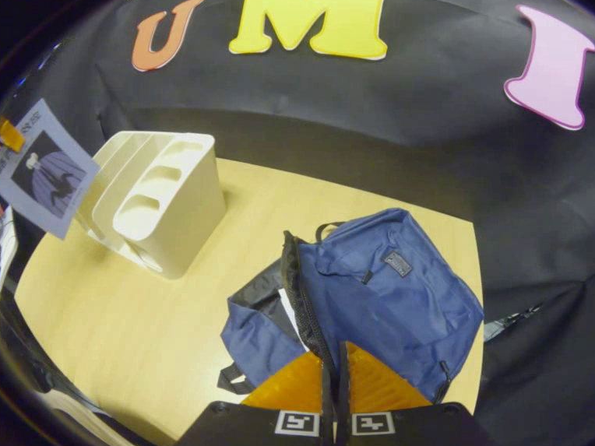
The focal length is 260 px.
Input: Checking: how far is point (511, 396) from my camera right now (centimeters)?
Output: It's about 33 centimeters away.
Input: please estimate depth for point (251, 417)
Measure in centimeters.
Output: Around 6 centimeters.
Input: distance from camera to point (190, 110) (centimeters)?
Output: Maybe 57 centimeters.
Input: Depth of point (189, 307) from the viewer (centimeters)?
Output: Depth: 39 centimeters.
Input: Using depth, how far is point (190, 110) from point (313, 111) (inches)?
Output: I'd say 14 inches.
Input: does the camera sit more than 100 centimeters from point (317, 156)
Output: No
